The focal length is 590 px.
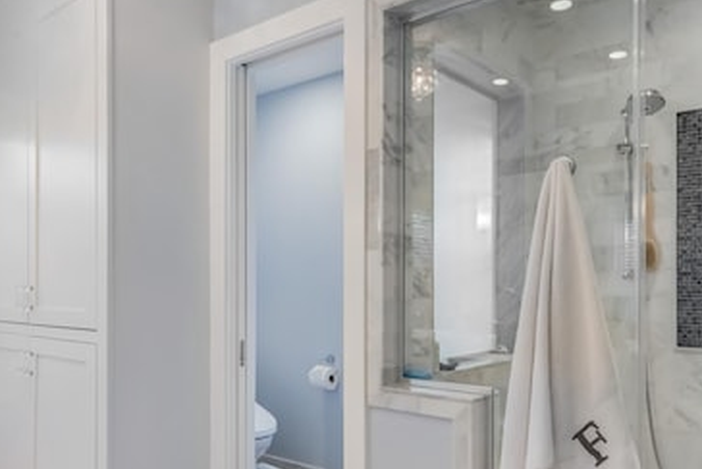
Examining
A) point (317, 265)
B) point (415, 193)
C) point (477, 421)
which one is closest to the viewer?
point (477, 421)

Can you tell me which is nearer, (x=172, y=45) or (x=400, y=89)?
(x=400, y=89)

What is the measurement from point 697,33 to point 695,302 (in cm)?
105

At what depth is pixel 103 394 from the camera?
201 cm

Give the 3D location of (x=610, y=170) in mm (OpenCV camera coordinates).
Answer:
(768, -183, 1739)

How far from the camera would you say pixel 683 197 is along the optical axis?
235 cm

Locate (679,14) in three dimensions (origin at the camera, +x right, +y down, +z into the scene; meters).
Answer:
(1.31, -0.86, 2.39)

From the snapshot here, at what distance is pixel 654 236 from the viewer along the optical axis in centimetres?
238

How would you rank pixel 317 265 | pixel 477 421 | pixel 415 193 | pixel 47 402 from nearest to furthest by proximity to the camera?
pixel 477 421 → pixel 415 193 → pixel 47 402 → pixel 317 265

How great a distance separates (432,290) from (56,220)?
145 centimetres

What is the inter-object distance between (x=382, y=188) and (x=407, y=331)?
0.46m

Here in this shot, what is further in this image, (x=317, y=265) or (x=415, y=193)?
(x=317, y=265)

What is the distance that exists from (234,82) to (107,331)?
41.2 inches

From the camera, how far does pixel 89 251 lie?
83.9 inches

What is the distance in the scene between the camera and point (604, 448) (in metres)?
1.43

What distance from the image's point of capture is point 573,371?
1.49 m

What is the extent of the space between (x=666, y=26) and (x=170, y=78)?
1.96 m

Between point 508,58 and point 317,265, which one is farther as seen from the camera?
point 317,265

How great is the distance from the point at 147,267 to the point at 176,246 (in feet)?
0.47

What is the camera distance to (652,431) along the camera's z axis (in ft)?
7.53

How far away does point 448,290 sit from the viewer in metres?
1.94

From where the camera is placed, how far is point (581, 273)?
1.51m

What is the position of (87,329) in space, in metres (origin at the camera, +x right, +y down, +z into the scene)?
(-0.93, 0.34, 2.11)
